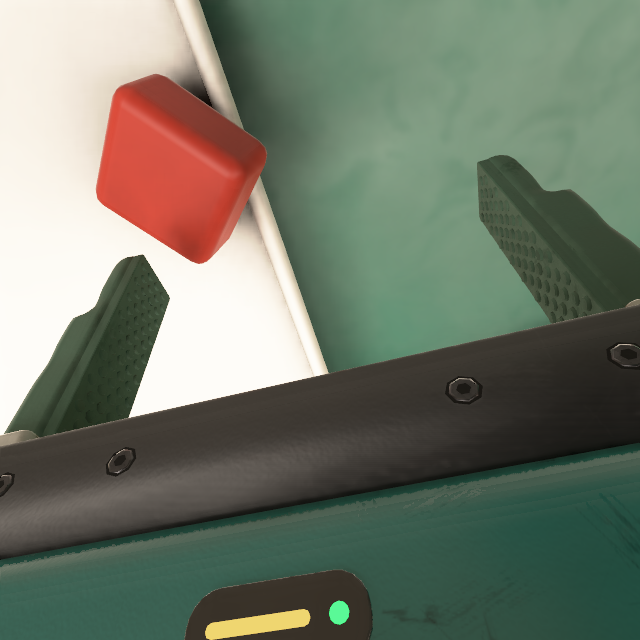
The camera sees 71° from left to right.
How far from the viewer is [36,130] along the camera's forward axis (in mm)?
179

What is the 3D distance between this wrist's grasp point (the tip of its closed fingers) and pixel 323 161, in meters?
0.073

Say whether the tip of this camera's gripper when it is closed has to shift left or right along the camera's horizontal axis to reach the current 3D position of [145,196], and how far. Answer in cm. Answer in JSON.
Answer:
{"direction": "left", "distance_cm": 5.9}

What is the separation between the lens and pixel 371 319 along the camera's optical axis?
10.63 inches

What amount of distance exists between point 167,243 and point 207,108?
0.167 ft

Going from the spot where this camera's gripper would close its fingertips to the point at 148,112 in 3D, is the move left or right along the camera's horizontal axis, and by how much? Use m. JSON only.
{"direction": "left", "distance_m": 0.051}

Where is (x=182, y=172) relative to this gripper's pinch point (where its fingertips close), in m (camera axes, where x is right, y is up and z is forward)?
(-0.043, 0.021, 0.000)

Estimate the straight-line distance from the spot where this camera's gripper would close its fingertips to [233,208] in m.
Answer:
0.031

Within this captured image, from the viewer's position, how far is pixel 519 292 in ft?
0.858

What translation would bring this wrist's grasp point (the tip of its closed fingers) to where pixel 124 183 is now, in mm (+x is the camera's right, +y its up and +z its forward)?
(-66, 20, 10)

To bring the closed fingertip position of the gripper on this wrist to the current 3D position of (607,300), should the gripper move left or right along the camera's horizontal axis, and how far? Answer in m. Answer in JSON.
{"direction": "right", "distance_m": 0.056}

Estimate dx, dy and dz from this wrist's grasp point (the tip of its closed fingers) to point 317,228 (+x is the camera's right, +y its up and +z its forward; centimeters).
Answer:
(0.2, 1.9, 7.9)

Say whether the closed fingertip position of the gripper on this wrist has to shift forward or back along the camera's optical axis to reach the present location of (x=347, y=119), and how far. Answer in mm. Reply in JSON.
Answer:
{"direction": "forward", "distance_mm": 46}

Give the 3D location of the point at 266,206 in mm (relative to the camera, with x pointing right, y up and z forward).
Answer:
(-23, 48, 189)

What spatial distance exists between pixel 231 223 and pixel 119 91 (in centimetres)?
5.5

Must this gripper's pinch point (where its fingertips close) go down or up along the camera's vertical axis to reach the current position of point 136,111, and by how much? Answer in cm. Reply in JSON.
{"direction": "up", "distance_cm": 3.8}

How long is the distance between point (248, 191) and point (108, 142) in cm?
4.9

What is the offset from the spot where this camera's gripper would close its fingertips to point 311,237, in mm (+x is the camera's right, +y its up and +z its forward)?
(-1, 15, 82)

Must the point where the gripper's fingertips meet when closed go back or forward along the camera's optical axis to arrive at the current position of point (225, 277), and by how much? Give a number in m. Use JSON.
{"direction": "forward", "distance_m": 0.066}

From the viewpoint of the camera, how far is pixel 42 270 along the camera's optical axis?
0.215 m
